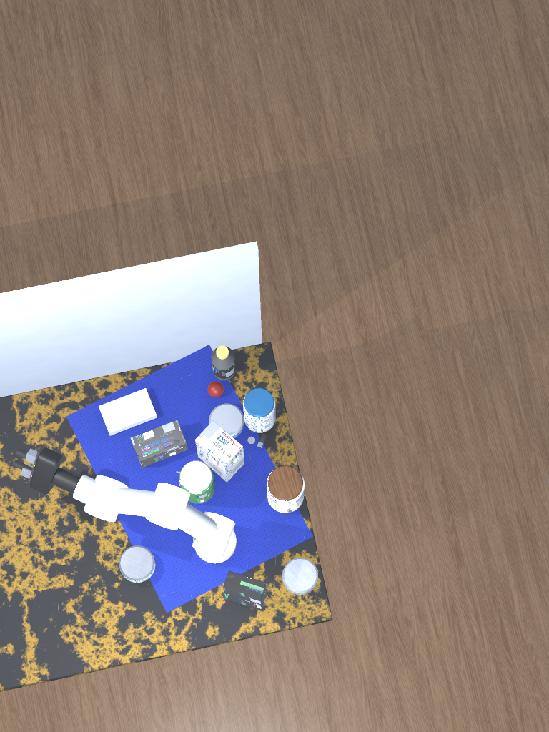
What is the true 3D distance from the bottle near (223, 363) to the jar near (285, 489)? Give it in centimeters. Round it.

35 cm

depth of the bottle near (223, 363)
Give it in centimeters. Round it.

451 cm

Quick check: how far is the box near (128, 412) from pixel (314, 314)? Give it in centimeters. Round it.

101 cm

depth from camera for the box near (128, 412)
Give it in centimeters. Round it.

457 cm

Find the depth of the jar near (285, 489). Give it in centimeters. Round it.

440 cm

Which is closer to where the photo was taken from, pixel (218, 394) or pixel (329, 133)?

Pixel (218, 394)

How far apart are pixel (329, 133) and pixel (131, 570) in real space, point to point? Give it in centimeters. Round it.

171 cm

